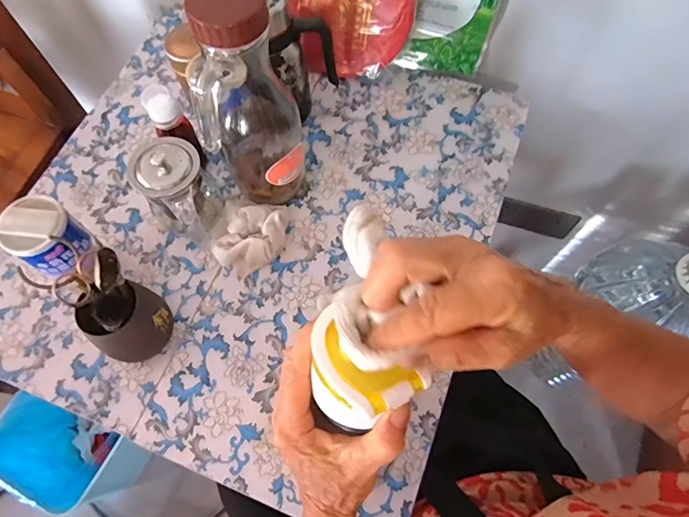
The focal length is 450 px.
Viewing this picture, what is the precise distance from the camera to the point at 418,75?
2.172ft

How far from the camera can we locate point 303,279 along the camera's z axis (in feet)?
1.75

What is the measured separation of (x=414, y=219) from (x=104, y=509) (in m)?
0.92

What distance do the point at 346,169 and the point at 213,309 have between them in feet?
0.81

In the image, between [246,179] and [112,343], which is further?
[246,179]

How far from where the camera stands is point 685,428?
0.30 metres

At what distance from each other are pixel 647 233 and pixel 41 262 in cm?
95.8

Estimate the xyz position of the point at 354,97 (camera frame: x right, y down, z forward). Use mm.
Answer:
(13, -226, 642)

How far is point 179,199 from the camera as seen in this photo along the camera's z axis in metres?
0.48

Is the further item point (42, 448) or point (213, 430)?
point (42, 448)

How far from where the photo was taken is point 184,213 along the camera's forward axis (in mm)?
475

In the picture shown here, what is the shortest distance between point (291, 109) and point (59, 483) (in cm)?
80.2

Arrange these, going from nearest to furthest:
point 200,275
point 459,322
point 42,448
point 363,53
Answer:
point 459,322 < point 200,275 < point 363,53 < point 42,448

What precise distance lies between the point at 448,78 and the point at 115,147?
0.48 meters

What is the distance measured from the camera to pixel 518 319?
0.23m

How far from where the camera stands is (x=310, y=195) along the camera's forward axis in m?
0.58

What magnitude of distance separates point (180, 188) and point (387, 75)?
1.115 feet

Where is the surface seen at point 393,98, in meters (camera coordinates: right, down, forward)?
(0.069, -0.225, 0.646)

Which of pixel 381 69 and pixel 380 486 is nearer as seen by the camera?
pixel 380 486

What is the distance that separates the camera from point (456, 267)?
0.23 m

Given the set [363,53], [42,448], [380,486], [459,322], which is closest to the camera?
[459,322]

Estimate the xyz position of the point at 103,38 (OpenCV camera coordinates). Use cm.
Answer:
(-46.2, -42.0, 86.3)

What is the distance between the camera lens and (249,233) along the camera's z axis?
53.0 cm
